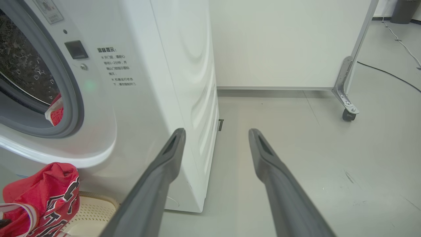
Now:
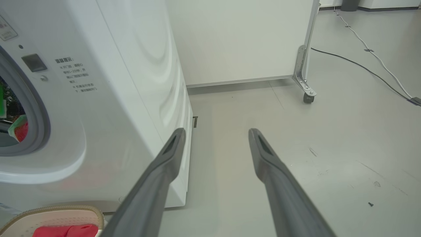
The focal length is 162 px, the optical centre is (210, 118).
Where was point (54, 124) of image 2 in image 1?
[88, 113]
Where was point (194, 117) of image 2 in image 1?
[220, 120]
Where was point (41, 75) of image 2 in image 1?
[81, 63]
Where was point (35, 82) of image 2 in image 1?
[74, 69]
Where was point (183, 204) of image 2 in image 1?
[200, 210]
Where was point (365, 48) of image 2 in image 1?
[417, 66]
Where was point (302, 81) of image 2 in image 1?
[343, 96]
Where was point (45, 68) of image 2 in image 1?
[86, 56]
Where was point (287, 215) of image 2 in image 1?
on the gripper
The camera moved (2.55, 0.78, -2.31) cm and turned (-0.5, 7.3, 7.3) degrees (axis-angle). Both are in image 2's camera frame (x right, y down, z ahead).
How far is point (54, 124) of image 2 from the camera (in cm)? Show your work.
In image 1: (88, 113)
Lens distortion: too large to triangulate
Depth by eye: about 24.7 cm
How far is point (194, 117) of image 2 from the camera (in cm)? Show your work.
In image 1: (220, 120)
Lens distortion: small
With the camera's turn undone = (220, 120) rotated by (0.5, -7.3, -7.3) degrees = (199, 119)
Disparity in x = 199 - 194 = 5 px, too small to triangulate
Depth by eye: about 77.9 cm
